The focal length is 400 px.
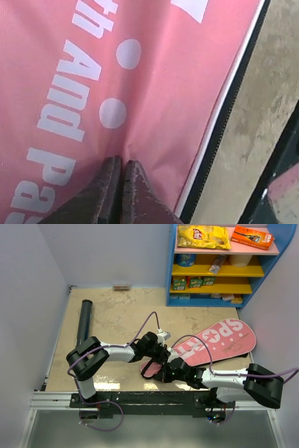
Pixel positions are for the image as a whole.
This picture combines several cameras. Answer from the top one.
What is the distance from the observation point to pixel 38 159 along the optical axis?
14.4 centimetres

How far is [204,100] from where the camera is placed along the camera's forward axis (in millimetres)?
164

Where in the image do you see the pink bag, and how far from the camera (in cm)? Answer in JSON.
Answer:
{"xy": [69, 9], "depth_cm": 14.7}

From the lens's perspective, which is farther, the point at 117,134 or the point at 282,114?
the point at 282,114

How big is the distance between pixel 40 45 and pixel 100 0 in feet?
0.096

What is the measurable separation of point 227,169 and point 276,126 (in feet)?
0.197

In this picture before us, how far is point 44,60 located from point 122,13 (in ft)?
0.117

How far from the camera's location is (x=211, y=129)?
6.53 inches

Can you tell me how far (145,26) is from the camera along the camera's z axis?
152 mm

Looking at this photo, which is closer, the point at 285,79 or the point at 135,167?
the point at 135,167

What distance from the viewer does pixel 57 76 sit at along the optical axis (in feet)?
0.477

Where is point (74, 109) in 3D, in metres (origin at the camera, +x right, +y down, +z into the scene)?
(-0.028, -0.001, 0.148)

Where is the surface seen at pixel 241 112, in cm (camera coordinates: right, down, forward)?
(6.0, 0.0, 25.6)

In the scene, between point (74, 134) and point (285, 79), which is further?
point (285, 79)

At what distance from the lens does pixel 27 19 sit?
0.141 m

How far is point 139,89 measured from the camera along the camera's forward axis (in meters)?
0.151

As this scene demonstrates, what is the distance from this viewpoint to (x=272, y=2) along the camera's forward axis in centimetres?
26.6

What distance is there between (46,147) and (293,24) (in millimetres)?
217
